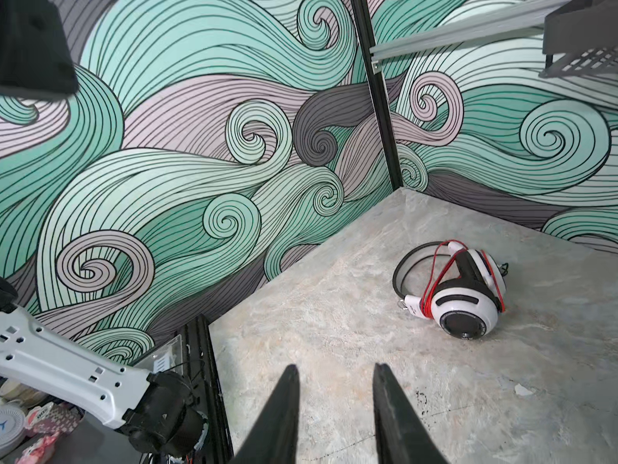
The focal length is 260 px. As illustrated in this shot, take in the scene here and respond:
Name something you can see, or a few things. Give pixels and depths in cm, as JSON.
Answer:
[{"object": "white headphones", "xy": [464, 293], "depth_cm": 38.1}]

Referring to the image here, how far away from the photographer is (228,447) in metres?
0.065

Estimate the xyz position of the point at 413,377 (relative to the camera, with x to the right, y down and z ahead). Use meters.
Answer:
(0.174, 0.223, 0.416)

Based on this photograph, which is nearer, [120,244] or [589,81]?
[589,81]

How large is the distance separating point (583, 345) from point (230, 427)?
1.703ft

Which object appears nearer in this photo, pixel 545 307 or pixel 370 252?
pixel 545 307

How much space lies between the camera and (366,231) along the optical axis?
758mm

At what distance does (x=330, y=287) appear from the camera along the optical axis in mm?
647

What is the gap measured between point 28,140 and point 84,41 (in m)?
0.194

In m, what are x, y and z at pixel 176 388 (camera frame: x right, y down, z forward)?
(-0.205, 0.230, 0.438)

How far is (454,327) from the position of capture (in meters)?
0.400

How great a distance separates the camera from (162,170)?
0.622m

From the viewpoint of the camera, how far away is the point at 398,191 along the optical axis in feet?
2.809

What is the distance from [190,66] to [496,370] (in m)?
0.776

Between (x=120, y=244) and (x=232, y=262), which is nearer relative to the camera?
(x=120, y=244)

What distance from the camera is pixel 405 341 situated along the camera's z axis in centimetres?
46.5

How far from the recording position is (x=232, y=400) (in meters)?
0.525

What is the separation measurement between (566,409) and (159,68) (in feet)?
2.820
